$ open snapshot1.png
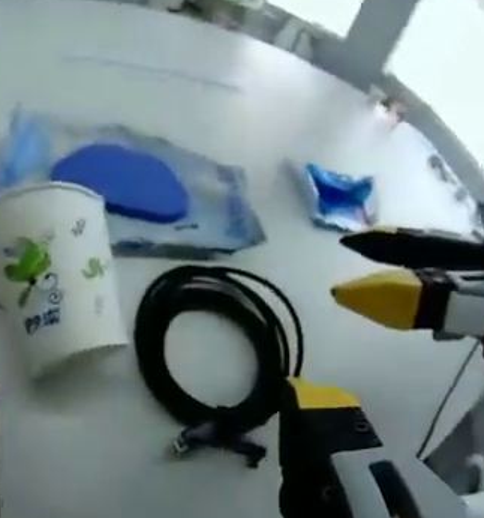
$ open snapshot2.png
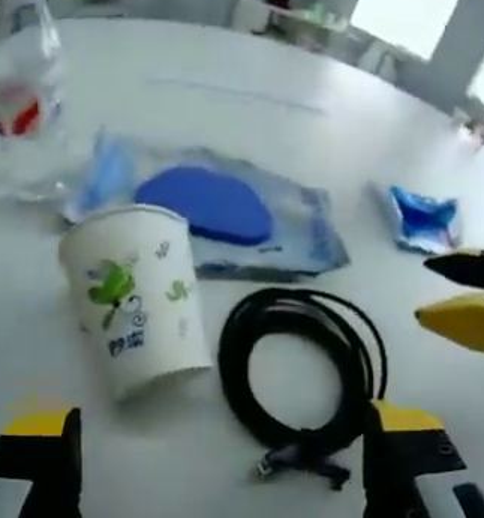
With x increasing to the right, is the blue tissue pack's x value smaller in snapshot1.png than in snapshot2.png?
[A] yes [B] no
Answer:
A
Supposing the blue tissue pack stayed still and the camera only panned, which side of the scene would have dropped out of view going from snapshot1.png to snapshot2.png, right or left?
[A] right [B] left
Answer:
A
